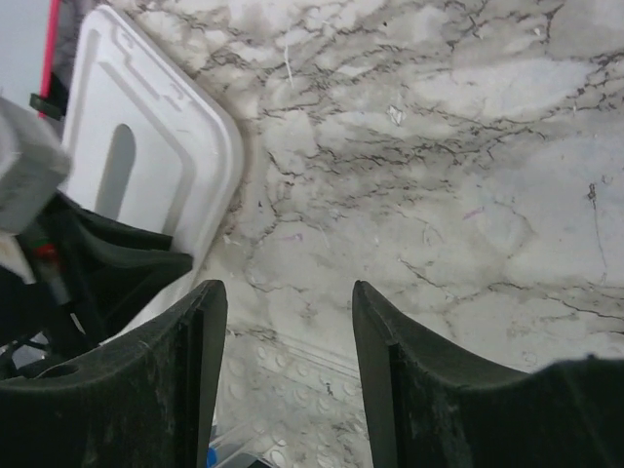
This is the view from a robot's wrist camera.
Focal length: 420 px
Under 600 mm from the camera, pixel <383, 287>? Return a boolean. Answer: true
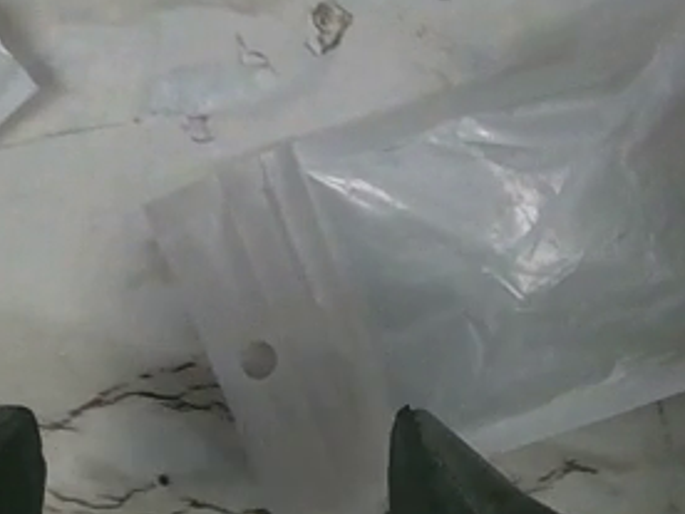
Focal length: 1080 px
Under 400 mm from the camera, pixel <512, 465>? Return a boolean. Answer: true
